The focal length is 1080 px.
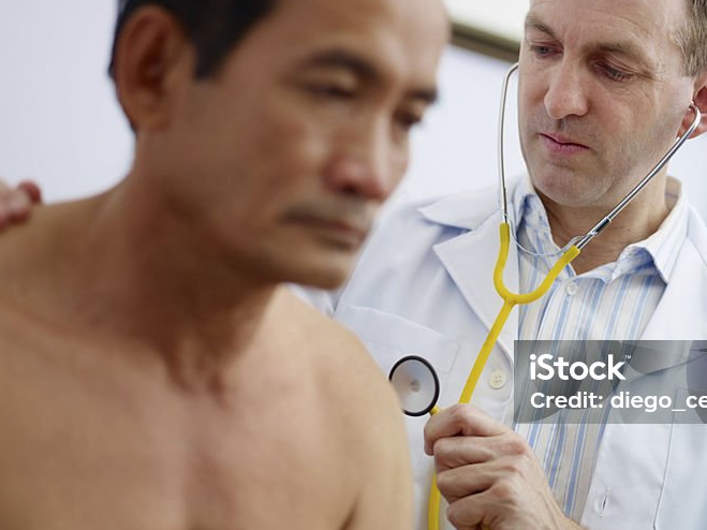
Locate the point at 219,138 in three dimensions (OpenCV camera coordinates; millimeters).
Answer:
(-86, -81, 700)

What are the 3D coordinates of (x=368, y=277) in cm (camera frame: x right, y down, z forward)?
(2, 2, 147)

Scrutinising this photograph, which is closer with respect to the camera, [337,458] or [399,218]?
[337,458]

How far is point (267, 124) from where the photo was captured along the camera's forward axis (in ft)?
2.24

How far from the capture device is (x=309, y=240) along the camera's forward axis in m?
0.69

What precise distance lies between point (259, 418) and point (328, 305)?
23.8 inches

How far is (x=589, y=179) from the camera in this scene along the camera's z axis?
1.35 m

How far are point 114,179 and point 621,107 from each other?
2.93 ft

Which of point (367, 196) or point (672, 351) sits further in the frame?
point (672, 351)

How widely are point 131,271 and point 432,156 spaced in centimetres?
132

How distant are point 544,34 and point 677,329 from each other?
16.8 inches

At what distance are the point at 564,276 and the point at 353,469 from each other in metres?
0.68

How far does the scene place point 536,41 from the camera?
1379mm

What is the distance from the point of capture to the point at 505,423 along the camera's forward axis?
4.39 feet

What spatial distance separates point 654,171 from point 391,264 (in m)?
0.37

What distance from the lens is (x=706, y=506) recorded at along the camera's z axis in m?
1.38

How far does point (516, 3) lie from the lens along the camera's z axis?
2060 millimetres

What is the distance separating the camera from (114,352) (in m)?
0.76

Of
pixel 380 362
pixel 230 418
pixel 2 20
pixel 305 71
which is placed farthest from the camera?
pixel 2 20

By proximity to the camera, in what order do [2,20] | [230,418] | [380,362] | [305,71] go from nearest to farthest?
[305,71] → [230,418] → [380,362] → [2,20]

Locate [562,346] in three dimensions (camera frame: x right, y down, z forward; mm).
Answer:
(277, 107, 1423)

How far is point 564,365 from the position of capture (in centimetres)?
141

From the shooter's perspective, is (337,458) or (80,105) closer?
(337,458)
